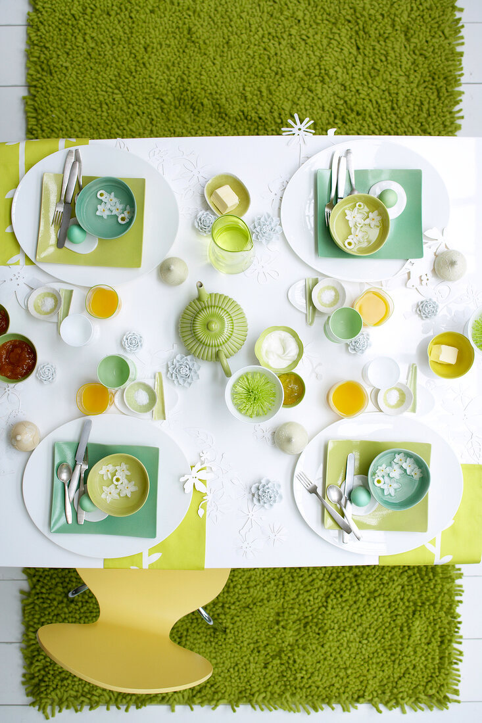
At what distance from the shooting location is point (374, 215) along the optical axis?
1.00 m

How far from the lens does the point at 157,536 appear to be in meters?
0.98

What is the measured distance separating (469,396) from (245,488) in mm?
520

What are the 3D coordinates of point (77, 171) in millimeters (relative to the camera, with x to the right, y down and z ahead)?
(-356, -414, 1030)

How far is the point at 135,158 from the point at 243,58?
95 centimetres

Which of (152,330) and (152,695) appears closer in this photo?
(152,330)

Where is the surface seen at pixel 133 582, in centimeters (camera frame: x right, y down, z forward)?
(-27, 57, 122)

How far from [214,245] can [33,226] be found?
413mm

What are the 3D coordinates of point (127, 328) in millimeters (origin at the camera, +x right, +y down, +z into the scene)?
(-247, -72, 1029)

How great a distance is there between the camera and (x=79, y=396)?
1.00 meters

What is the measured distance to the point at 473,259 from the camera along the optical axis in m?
1.04

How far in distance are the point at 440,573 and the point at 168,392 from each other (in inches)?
47.0

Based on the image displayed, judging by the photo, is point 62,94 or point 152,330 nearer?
point 152,330

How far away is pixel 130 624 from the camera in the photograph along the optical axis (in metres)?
1.18

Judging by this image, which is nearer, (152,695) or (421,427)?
(421,427)

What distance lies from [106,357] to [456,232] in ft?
2.63

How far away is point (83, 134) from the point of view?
1.70 metres

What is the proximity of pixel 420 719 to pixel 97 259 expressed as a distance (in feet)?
5.69

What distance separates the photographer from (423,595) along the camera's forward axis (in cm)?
158

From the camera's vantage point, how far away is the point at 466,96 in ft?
5.67

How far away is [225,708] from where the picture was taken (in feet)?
5.07
